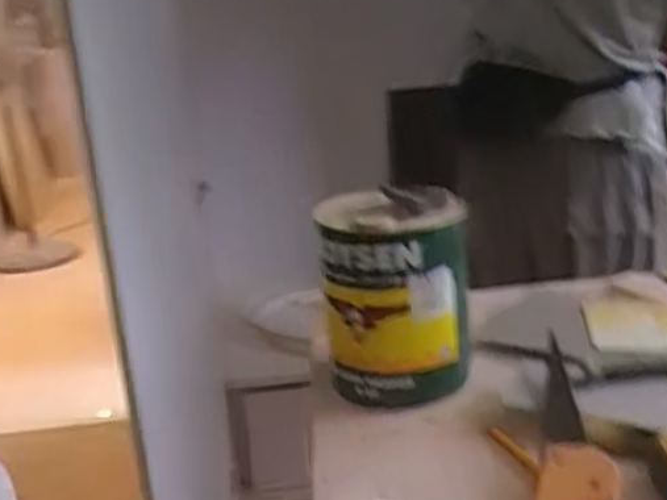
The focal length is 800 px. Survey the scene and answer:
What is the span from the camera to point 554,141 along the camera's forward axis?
4.460 ft

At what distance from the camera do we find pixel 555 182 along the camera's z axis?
141.7 centimetres

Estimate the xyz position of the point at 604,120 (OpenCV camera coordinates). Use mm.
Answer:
(439, -210, 1265)

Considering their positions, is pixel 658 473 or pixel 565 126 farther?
pixel 565 126

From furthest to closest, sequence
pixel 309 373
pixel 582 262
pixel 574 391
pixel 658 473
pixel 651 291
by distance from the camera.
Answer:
pixel 309 373 > pixel 582 262 > pixel 651 291 > pixel 574 391 > pixel 658 473

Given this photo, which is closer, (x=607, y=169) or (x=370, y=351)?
(x=370, y=351)

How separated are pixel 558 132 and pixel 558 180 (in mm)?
118

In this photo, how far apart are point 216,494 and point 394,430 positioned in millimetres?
1226

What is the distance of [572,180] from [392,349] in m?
0.70

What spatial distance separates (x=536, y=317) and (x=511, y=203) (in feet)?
1.54

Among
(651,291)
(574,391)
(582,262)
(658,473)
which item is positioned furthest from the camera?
(582,262)

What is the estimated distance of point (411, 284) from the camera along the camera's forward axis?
81.3cm

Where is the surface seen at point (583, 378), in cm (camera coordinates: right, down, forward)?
(26.3, 13.5, 82.7)

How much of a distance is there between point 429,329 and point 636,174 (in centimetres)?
61.3

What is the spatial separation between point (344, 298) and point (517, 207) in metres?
0.74

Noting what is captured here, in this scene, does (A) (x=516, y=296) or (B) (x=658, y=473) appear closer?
(B) (x=658, y=473)

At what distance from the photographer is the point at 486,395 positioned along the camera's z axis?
84.7cm

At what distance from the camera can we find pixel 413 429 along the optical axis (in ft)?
2.69

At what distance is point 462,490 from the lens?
716 millimetres

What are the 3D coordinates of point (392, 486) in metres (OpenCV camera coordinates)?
(0.054, 0.214, 0.725)

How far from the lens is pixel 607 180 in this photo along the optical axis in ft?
4.38

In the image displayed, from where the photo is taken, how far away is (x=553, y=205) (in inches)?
57.43

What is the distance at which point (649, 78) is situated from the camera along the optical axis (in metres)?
1.25
